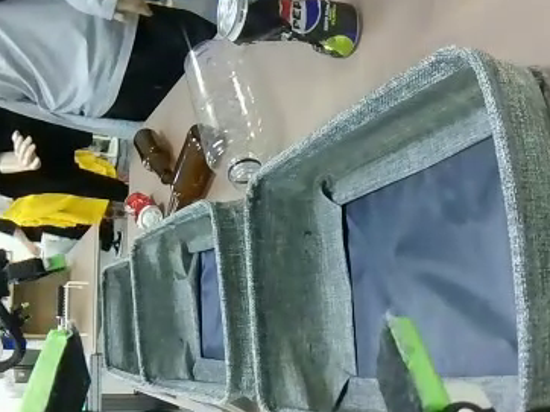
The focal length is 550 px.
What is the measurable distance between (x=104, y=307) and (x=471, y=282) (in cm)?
87.7

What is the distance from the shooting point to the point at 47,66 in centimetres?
113.4

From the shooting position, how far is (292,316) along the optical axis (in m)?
0.50

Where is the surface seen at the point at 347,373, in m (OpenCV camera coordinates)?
(0.067, 0.150, 0.479)

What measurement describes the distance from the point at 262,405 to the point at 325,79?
1.091 ft

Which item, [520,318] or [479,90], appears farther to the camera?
[479,90]

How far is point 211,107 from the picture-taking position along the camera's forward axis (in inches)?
33.83

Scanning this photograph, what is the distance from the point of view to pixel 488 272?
356 mm

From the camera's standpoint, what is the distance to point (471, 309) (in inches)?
14.47

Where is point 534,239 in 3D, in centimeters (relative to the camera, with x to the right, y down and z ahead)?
(12.9, 1.7, 25.4)

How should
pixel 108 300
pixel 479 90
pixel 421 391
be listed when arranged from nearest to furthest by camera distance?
pixel 421 391, pixel 479 90, pixel 108 300

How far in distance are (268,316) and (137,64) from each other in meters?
0.94

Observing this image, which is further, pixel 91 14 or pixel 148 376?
pixel 91 14

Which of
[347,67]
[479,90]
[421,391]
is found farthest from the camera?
[347,67]

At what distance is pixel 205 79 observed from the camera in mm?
898

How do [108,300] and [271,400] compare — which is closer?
[271,400]

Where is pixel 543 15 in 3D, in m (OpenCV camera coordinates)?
(0.186, -0.127, 0.330)

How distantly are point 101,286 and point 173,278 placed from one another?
13.84 inches

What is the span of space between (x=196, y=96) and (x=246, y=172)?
0.859 ft

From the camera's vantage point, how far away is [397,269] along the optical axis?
44.0 centimetres

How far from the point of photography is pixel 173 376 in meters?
0.78

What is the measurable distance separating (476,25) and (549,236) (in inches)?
7.74

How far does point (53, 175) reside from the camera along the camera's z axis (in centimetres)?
136.4
